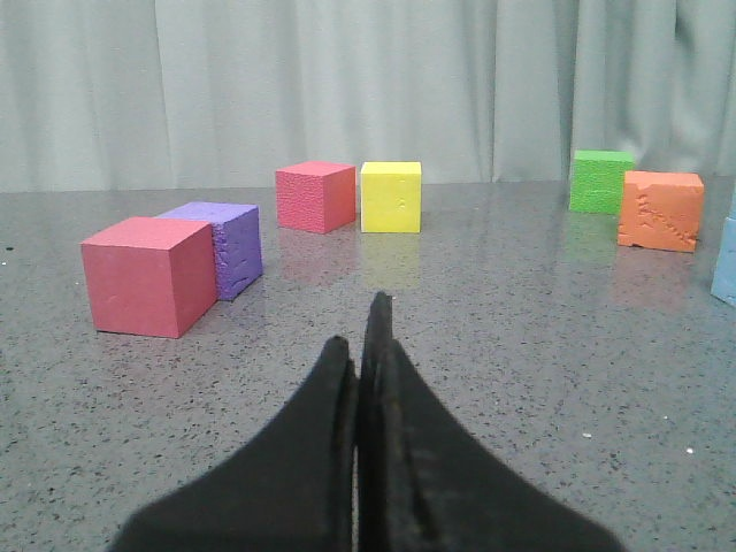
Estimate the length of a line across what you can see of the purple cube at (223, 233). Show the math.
Physical span ≈ 7.4 cm
Endpoints: (200, 202), (256, 277)
Span in the image = sqrt((256 - 200)^2 + (277 - 202)^2) = 94 px
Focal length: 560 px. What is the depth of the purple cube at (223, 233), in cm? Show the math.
Depth = focal length * physical span / span in the image = 560 * 7.4 / 94 = 44.1 cm
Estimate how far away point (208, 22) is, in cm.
70.9
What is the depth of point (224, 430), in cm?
27.3
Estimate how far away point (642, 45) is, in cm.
75.5
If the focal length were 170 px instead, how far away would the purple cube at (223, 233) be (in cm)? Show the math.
Depth = focal length * physical span / span in the image = 170 * 7.4 / 94 = 13.4 cm
